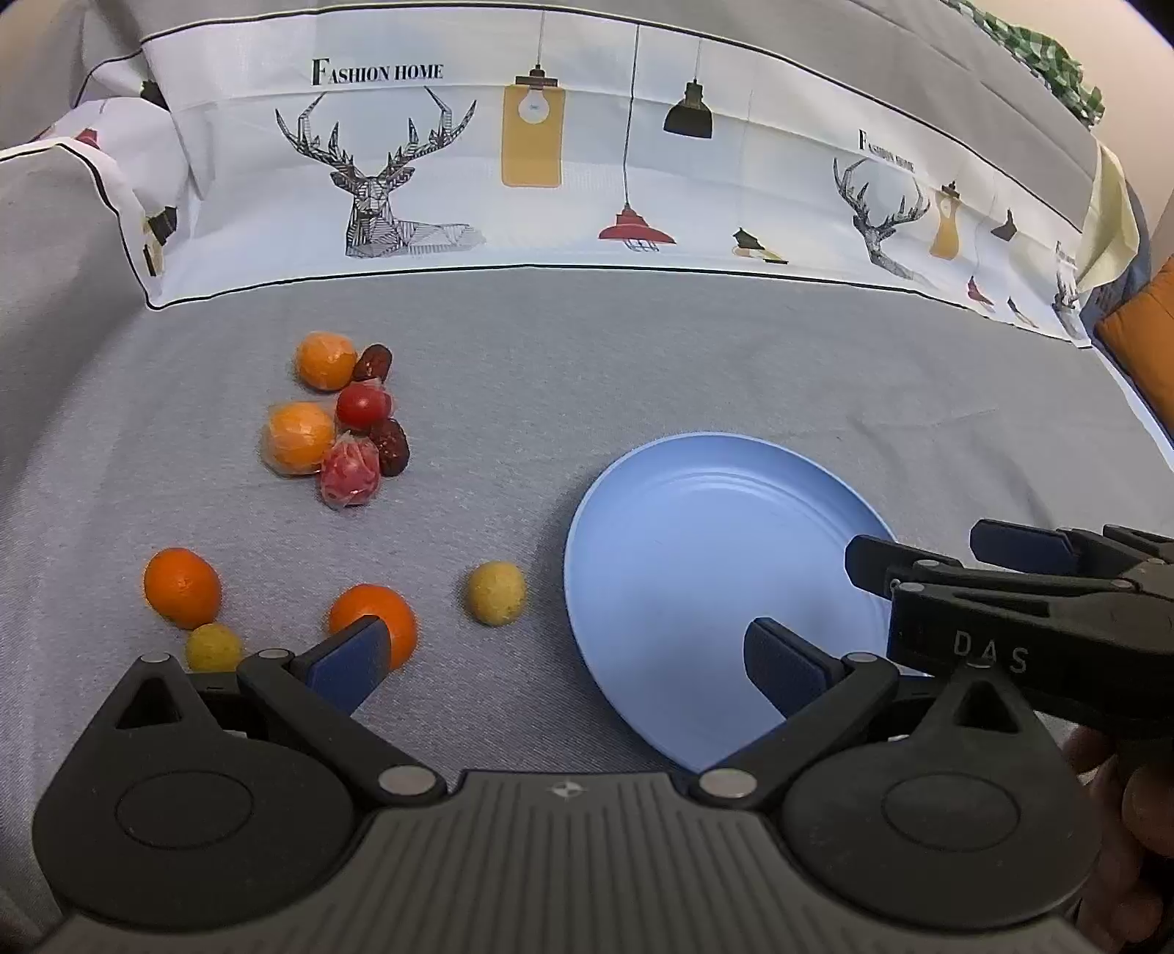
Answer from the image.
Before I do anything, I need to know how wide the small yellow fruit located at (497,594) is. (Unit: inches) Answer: 1.1 inches
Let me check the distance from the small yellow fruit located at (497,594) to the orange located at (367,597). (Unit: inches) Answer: 2.2 inches
